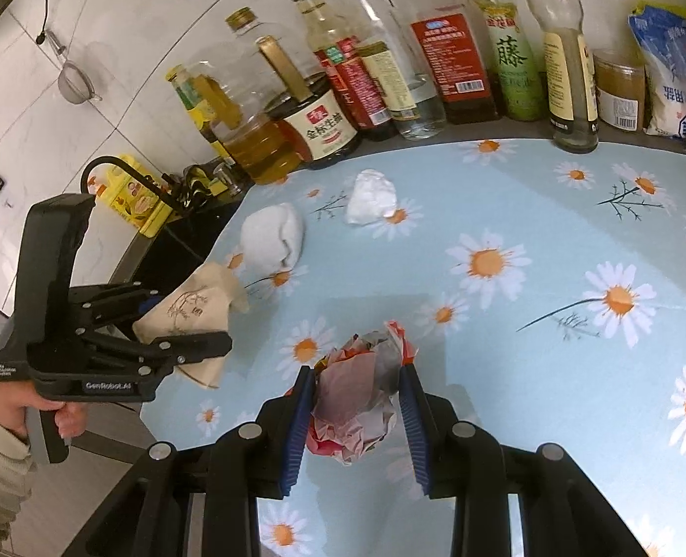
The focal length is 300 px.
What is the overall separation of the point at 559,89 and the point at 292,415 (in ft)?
1.01

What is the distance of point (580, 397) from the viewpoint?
0.13m

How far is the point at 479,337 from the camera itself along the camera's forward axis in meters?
0.18

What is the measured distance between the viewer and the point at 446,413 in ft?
0.27

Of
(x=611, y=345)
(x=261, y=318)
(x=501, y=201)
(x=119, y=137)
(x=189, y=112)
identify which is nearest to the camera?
(x=611, y=345)

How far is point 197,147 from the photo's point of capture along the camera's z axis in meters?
0.62

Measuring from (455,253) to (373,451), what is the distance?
159 millimetres

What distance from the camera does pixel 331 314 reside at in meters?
0.26

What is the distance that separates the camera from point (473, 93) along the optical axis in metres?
0.28

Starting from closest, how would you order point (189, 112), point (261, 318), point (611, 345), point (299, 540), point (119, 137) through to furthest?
1. point (611, 345)
2. point (299, 540)
3. point (261, 318)
4. point (189, 112)
5. point (119, 137)

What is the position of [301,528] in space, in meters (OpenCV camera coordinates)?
(-0.032, 0.176, 0.159)

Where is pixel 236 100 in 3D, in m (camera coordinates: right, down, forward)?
(-0.155, -0.259, 0.366)

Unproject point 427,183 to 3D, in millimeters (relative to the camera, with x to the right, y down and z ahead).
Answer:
(85, -97, 288)

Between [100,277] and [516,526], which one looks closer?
[516,526]

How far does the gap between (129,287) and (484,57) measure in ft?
1.34

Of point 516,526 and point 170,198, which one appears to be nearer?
point 516,526

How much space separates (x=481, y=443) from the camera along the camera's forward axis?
0.214 ft

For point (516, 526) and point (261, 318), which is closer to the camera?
point (516, 526)

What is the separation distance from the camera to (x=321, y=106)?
338 mm

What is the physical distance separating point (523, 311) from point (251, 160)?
424 mm

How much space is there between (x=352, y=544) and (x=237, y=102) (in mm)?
511

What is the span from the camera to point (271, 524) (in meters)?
0.17

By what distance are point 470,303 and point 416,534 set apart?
0.518 ft
